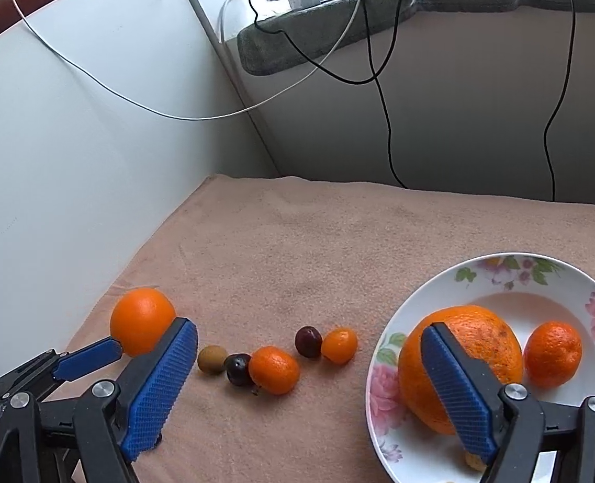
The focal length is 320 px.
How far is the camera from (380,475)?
0.154m

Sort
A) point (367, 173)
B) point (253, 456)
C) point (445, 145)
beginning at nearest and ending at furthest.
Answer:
point (253, 456) → point (445, 145) → point (367, 173)

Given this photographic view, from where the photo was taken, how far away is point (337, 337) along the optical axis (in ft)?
0.722

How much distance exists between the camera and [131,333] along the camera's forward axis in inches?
10.59

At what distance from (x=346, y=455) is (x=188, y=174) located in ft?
1.463

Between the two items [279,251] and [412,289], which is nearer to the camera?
[412,289]

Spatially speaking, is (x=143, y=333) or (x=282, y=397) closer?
(x=282, y=397)

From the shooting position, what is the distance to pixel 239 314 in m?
0.296

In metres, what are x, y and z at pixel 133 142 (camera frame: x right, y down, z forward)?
(-0.232, -0.139, 0.398)

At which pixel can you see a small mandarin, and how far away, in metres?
(553, 355), 0.130 metres

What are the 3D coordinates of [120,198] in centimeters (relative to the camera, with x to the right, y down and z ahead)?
(-24.6, -5.8, 39.8)

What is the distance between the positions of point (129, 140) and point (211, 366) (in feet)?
1.073

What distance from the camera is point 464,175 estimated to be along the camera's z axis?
40.6 cm

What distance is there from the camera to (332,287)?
10.88 inches

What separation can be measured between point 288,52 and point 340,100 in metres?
0.106

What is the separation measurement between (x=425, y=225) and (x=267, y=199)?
20.3 centimetres

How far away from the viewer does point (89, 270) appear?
14.61 inches

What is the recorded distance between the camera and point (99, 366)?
19.1 cm
